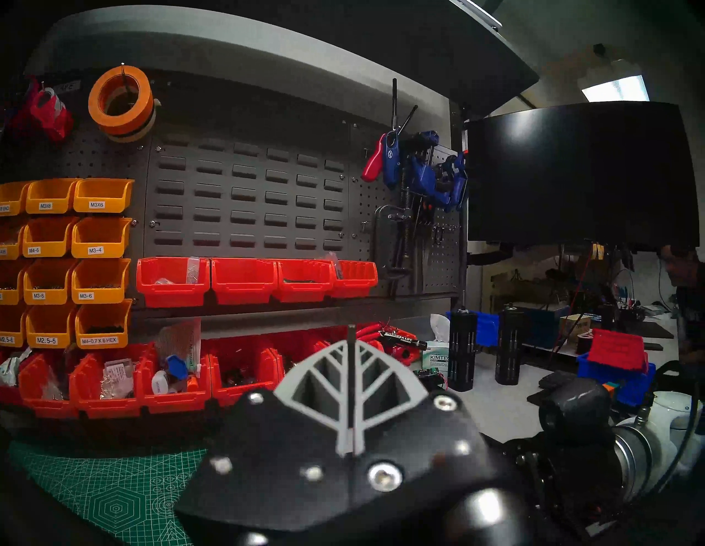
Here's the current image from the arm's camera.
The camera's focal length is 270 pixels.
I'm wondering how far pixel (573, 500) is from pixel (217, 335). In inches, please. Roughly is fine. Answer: Around 25 inches.
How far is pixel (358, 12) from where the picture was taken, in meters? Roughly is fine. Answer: The camera is 0.51 meters from pixel (358, 12).
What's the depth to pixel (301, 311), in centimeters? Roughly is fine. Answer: Around 68 centimeters.
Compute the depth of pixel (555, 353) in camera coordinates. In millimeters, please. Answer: That's 865 millimeters.
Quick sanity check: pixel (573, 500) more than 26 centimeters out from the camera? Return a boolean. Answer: False
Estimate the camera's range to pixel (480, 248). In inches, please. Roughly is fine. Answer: 39 inches from the camera.
